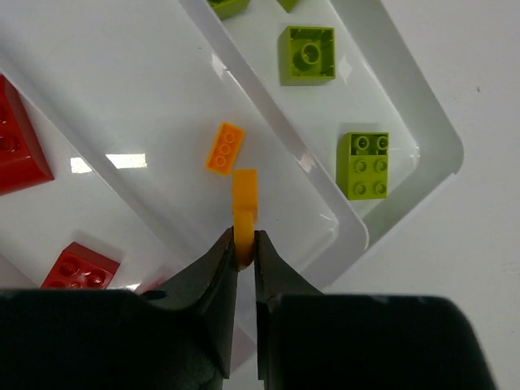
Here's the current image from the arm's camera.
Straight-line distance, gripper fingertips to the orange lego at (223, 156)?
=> 75 mm
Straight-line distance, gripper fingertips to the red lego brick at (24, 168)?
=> 131 mm
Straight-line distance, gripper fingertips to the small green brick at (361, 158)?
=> 116 mm
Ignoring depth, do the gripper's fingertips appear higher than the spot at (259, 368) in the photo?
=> yes
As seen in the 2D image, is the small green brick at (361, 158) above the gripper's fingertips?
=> yes
